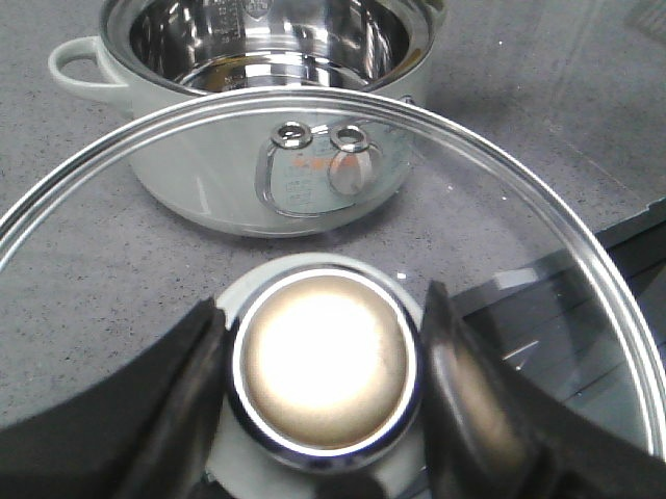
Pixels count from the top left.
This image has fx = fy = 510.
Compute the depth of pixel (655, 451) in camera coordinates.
15.7cm

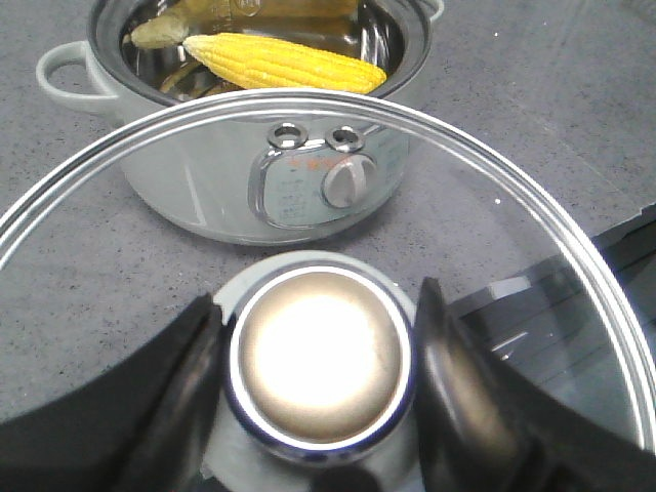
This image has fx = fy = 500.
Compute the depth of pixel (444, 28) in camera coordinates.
63.9cm

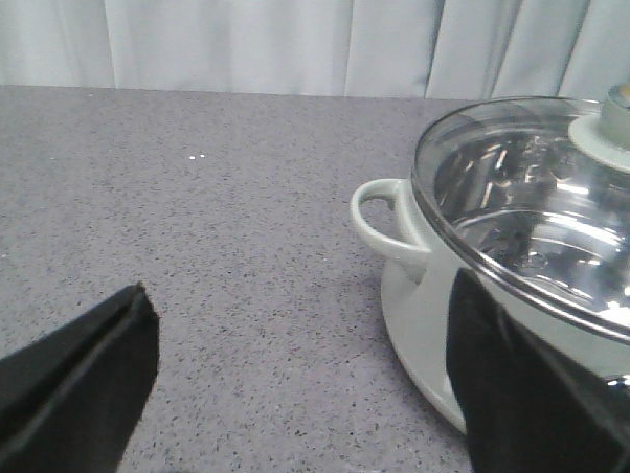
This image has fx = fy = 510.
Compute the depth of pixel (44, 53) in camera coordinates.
68.0cm

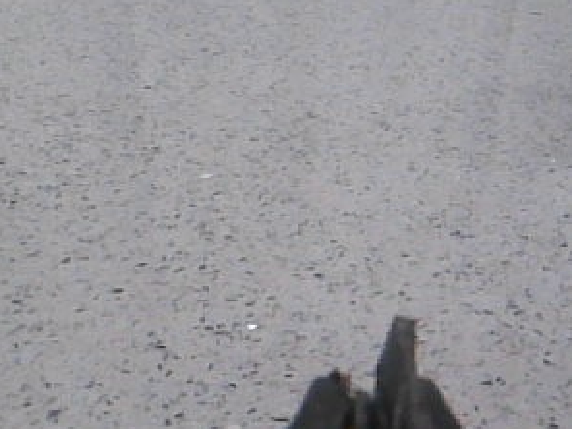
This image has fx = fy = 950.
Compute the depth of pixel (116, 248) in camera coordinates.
27.7cm

